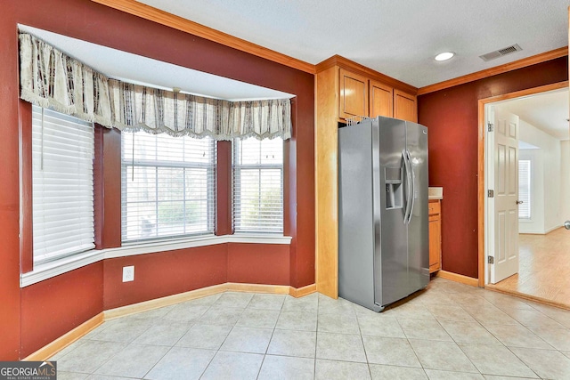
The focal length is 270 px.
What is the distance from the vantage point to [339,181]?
2.72m

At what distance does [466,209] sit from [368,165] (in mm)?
1584

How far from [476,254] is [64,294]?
3.92m

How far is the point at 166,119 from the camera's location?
248cm

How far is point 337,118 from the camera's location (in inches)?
105

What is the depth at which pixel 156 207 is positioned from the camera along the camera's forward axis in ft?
8.47

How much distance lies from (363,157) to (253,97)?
1.29 meters

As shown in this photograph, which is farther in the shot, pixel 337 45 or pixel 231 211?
pixel 231 211

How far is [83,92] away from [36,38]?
0.39m

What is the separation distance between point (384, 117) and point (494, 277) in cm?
222

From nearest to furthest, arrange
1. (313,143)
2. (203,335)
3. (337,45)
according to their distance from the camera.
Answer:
(203,335) → (337,45) → (313,143)

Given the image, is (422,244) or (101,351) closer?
(101,351)

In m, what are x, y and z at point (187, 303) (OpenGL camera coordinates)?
(-0.95, -1.10, -2.59)

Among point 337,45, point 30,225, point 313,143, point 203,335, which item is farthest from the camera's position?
point 313,143

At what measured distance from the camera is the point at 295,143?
9.04 feet

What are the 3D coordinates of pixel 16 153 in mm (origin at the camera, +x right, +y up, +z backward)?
(-1597, 217, -1581)

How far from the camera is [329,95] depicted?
8.89 ft

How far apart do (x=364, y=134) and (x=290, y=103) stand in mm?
847

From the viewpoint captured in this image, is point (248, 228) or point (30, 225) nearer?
point (30, 225)

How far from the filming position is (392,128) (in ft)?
8.07

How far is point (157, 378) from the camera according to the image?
158 cm

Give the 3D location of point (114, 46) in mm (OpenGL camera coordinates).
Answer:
(-1167, 981, -1818)

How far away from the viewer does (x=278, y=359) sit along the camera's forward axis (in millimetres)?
1747
